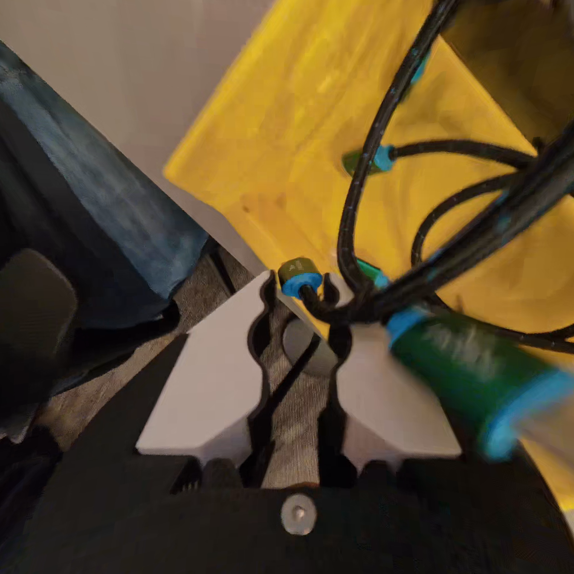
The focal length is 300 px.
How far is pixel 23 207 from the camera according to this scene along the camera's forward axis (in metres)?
0.313

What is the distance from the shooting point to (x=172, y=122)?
0.252m

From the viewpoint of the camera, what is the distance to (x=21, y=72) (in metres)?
0.339

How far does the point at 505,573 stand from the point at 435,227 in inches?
7.41

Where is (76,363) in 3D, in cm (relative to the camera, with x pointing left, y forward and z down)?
(25.2, 37.2, 9.4)

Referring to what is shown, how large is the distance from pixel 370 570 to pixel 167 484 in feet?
0.124

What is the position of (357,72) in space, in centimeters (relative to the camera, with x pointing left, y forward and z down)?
(-3.8, 16.3, -11.0)

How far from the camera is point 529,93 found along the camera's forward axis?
137 millimetres

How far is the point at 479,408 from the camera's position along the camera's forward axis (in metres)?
0.055

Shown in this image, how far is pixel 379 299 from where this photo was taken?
78 millimetres

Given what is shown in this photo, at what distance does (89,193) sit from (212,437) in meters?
0.355

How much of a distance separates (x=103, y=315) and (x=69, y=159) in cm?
17.8

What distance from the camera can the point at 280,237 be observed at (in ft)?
0.642

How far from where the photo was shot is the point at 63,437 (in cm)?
165.9

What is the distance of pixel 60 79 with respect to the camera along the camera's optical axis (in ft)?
0.923

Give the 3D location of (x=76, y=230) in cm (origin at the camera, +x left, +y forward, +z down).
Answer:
(22.1, 33.5, -5.8)

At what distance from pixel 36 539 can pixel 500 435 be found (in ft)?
0.270

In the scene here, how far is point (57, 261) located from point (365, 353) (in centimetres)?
36.4
